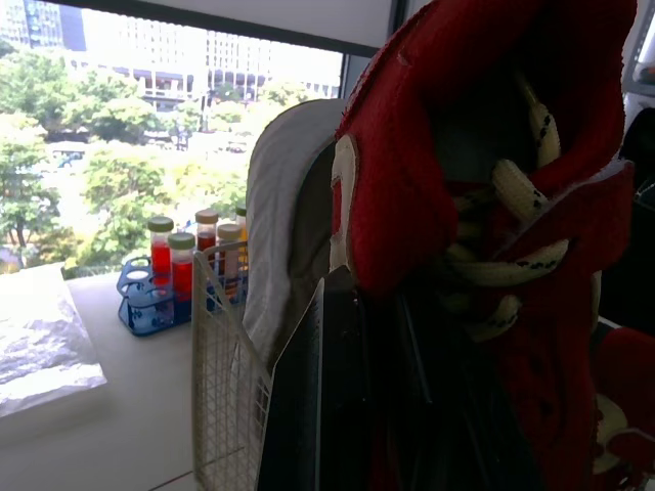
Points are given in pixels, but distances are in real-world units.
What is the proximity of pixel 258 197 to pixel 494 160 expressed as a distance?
0.576 ft

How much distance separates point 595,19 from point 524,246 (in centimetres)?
4.4

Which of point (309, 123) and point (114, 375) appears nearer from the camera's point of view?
point (309, 123)

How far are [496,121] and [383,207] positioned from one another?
0.118ft

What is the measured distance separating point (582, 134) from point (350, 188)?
0.047m

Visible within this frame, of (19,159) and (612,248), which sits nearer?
(612,248)

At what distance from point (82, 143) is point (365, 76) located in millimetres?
874

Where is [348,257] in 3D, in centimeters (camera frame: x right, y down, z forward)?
(0.4, 0.2, 8.2)

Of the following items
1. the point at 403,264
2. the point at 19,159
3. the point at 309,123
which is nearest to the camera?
the point at 403,264

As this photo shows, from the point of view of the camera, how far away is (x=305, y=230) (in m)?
0.234

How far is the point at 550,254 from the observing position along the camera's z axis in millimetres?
76

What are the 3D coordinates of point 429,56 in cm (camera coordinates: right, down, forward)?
(1.8, -3.4, 7.2)

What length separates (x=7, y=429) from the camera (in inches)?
14.97

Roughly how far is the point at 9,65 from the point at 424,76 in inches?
34.28

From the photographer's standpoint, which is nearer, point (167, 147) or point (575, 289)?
point (575, 289)

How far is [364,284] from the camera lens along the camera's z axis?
0.076 metres

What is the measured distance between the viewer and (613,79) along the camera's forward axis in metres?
0.079

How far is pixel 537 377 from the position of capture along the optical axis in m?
0.093

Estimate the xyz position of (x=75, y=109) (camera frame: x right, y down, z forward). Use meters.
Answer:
(-0.487, -0.260, 0.759)

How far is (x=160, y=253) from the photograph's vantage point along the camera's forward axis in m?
0.567

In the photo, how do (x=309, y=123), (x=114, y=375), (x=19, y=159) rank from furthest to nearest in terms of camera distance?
(x=19, y=159) → (x=114, y=375) → (x=309, y=123)

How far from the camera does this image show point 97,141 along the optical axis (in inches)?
31.67

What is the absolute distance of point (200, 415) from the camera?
1.031 feet
